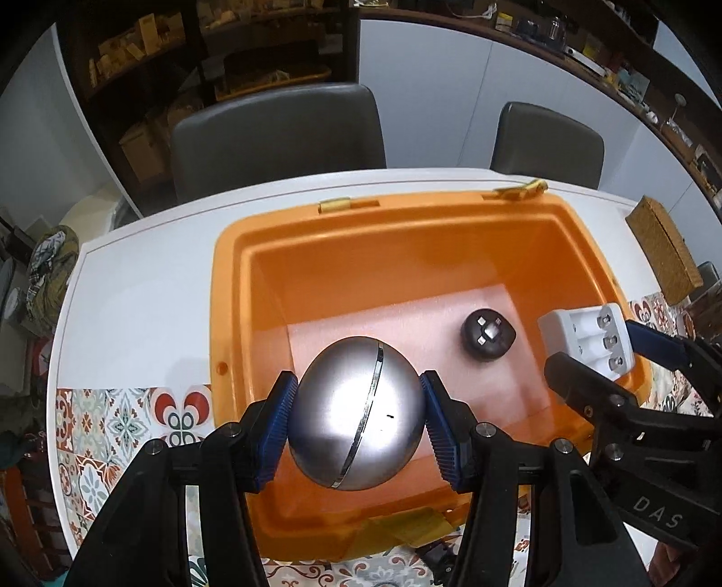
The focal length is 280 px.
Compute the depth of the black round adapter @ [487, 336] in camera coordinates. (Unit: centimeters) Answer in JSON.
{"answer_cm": 24.7}
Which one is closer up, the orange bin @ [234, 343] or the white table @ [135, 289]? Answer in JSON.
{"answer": "orange bin"}
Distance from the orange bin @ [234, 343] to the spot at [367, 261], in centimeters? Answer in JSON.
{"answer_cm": 11.6}
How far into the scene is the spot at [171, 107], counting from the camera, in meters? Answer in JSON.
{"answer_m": 0.597}
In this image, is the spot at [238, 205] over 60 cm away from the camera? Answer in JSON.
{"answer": false}
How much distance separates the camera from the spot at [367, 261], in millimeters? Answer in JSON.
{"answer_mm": 208}
